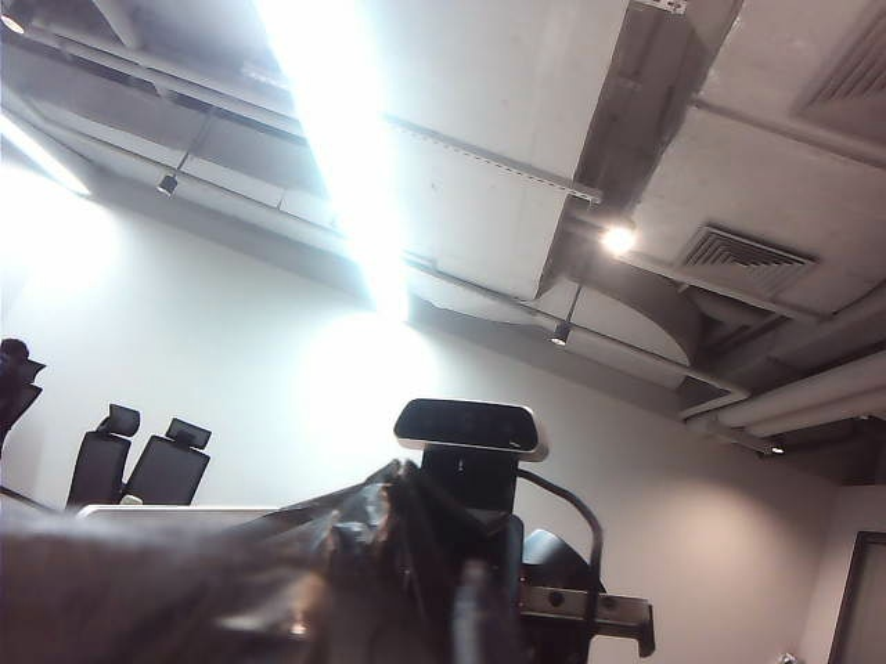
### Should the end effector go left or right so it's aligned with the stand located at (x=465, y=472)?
Right

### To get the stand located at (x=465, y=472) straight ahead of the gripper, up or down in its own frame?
Down

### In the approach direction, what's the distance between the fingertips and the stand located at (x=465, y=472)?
0.171 meters

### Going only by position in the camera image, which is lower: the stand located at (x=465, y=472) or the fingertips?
The fingertips

